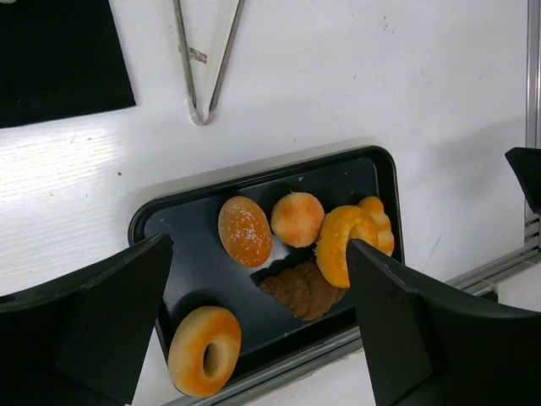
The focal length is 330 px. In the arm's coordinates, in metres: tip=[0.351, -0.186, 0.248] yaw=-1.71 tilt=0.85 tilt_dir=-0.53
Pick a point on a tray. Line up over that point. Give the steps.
Tray: pixel (205, 277)
Where the gripper would land: (182, 199)
Error right in the image ≈ 0.027 m
Error up in the image ≈ -0.093 m
Image right, in the arm's axes = (cos(yaw), sin(yaw)) = (cos(-1.71), sin(-1.71)) = (-0.139, -0.990)
Image up, in the arm's axes = (-sin(yaw), cos(yaw)) = (0.990, -0.139)
Move = error right × image right + error up × image up = 0.027 × (-0.139, -0.990) + (-0.093) × (0.990, -0.139) = (-0.096, -0.014) m
Target = tip + move = (0.351, -0.186) + (-0.096, -0.014) = (0.255, -0.200) m
Length of the move = √((-0.096)² + (-0.014)²) = 0.097 m
Lined up already (within 0.02 m)? 0.097 ≥ 0.02, so no
